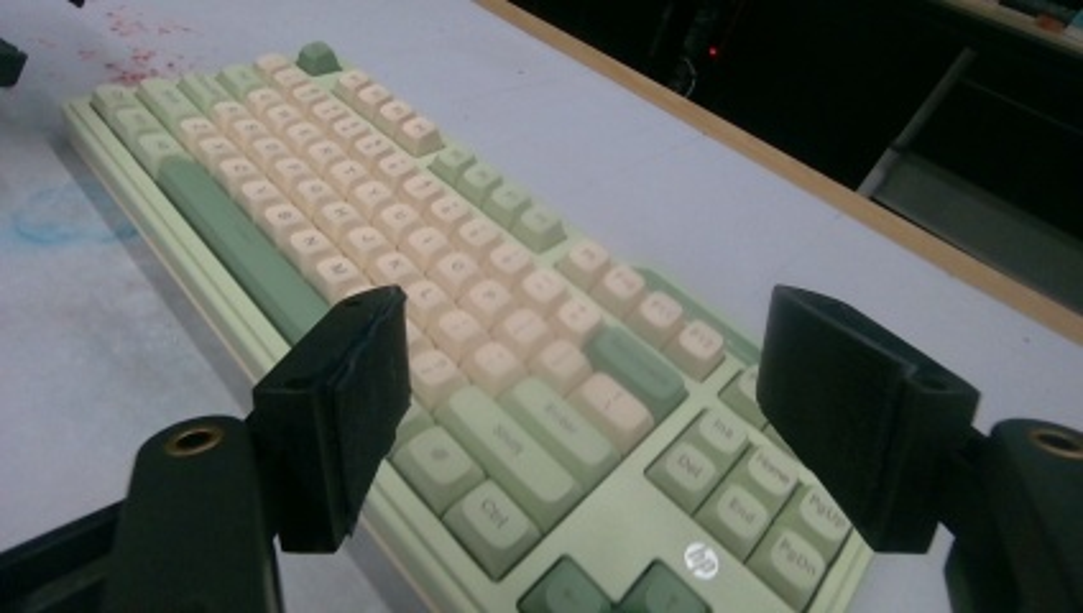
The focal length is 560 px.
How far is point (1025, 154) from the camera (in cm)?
127.2
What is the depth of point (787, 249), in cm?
34.5
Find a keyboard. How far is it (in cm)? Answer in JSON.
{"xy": [591, 486], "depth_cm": 16.9}
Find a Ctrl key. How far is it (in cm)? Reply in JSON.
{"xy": [491, 527], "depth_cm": 14.9}
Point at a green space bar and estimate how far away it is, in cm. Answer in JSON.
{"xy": [264, 274], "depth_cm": 19.7}
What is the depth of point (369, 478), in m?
0.08
